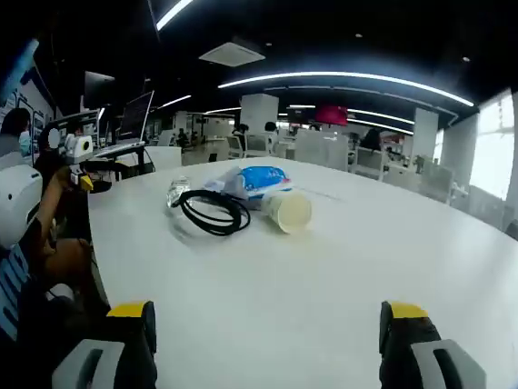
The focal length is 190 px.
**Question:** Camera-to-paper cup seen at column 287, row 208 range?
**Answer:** About 325 millimetres from the camera.

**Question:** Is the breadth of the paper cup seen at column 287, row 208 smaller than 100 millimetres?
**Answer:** yes

